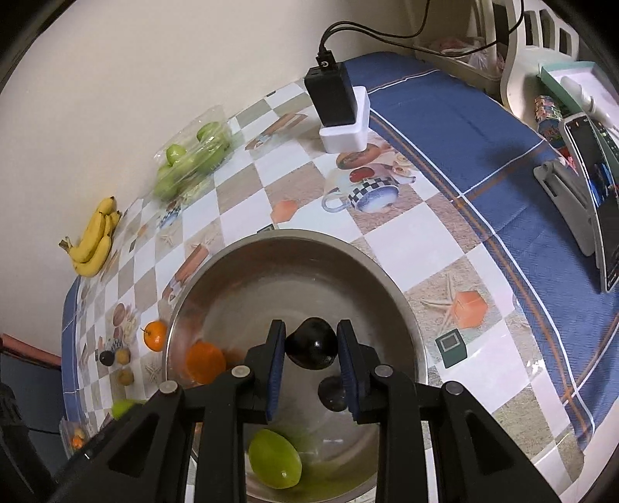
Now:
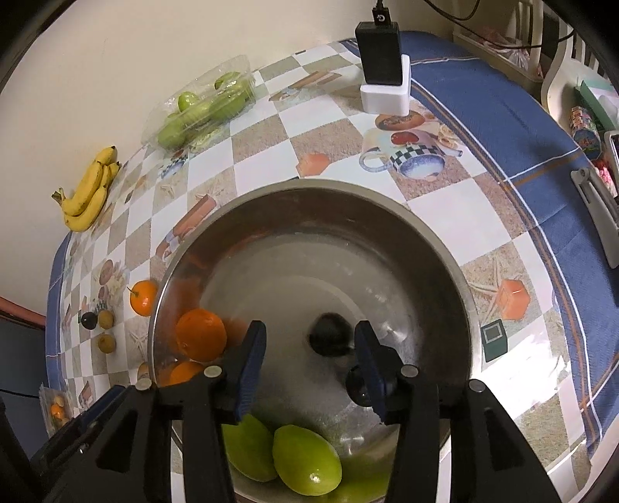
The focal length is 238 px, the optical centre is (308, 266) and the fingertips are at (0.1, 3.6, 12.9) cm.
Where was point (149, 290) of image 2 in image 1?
[160, 329]
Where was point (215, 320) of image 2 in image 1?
[216, 350]
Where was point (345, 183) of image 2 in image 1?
[304, 232]
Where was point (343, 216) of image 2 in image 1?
[309, 258]
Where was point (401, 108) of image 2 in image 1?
[358, 144]
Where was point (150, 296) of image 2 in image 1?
[161, 334]
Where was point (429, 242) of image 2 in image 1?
[375, 275]
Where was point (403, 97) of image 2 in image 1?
[358, 134]
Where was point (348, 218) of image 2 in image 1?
[312, 258]
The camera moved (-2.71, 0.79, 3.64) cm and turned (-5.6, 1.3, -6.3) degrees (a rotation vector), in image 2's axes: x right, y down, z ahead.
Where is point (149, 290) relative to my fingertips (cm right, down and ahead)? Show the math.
In image 1: (160, 329)
Lens distortion: too large to triangulate
Estimated depth ~ 19.2 cm
Right of the camera ~ -15.4 cm
Down from the camera ~ 2.3 cm
From the fingertips = (right, down, depth) - fingertips = (-15.4, 2.3, 19.2) - (0.1, 3.6, 12.9) = (-15.5, -1.3, 6.3) cm
Between the fingers? no
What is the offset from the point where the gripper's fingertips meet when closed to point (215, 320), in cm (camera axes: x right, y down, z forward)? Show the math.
In image 1: (216, 350)
Lens distortion: too large to triangulate
Estimated depth ~ 15.8 cm
Right of the camera ~ -6.6 cm
Down from the camera ~ 3.9 cm
From the fingertips = (right, down, depth) - fingertips = (-6.6, 3.9, 15.8) - (0.1, 3.6, 12.9) = (-6.7, 0.3, 2.9) cm
Between the fingers? no
